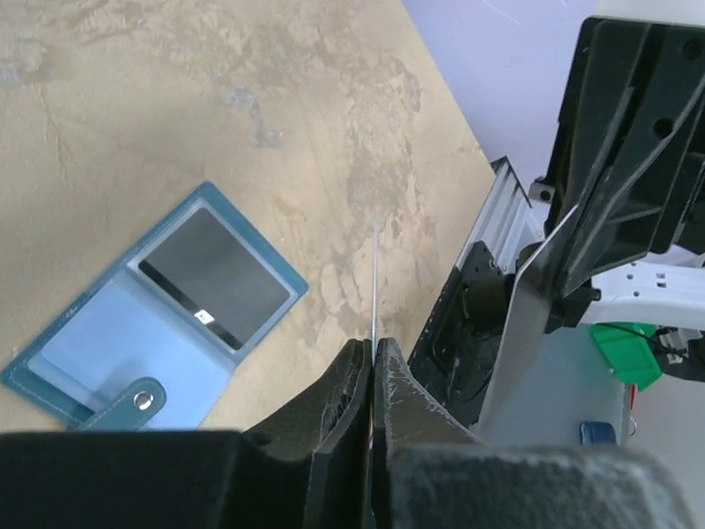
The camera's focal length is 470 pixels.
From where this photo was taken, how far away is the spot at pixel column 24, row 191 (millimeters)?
approx. 274mm
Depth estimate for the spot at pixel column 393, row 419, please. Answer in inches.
approx. 3.2in
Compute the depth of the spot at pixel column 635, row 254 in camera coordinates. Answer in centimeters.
approx. 21.4cm
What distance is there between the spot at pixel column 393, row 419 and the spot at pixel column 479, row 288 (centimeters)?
approx. 47.2cm
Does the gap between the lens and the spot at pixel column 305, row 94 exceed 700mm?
no
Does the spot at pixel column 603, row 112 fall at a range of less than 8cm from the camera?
no
